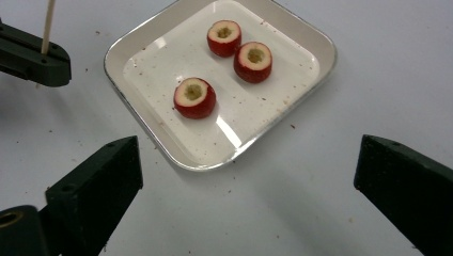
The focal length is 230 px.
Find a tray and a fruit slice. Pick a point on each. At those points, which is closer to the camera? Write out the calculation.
Tray: pixel (160, 54), depth ~ 21.2 cm
Fruit slice: pixel (193, 98), depth ~ 16.9 cm
Compare the depths: 16.9 < 21.2
Closer to the camera: fruit slice
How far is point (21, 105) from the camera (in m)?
0.210
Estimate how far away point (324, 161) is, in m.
0.159
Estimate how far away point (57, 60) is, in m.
0.146
